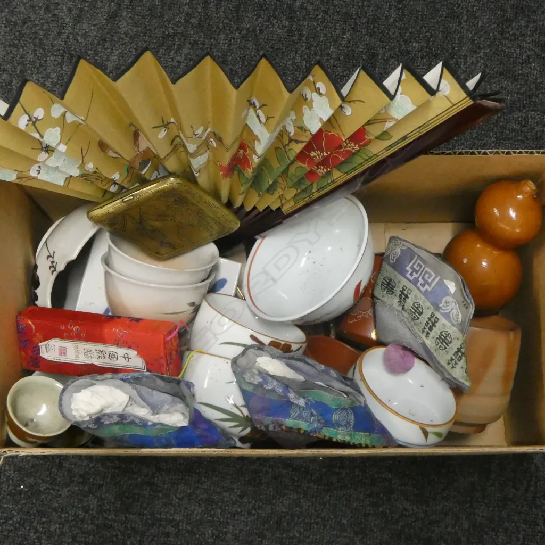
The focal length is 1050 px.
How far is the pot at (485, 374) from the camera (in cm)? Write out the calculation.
Edge pixels: (498, 315), (475, 433)
Actual size ≈ 9.8 cm
Apparent size = sqrt((498 - 475)^2 + (433 - 315)^2) = 120 px
Distance = focal length * actual size / apparent size = 1050 * 9.8 / 120 = 85.8 cm
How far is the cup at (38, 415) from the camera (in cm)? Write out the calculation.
Edge pixels: (37, 375), (37, 446)
Actual size ≈ 5.3 cm
Apparent size = 446 - 375 = 71 px
Distance = focal length * actual size / apparent size = 1050 * 5.3 / 71 = 78.4 cm
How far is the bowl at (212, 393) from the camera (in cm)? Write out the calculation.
Edge pixels: (204, 353), (236, 446)
Actual size ≈ 7.6 cm
Apparent size = sqrt((236 - 204)^2 + (446 - 353)^2) = 98 px
Distance = focal length * actual size / apparent size = 1050 * 7.6 / 98 = 81.4 cm
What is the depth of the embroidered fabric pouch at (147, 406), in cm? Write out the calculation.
Edge pixels: (61, 393), (235, 444)
Actual size ≈ 13.3 cm
Apparent size = sqrt((235 - 61)^2 + (444 - 393)^2) = 181 px
Distance = focal length * actual size / apparent size = 1050 * 13.3 / 181 = 77.2 cm
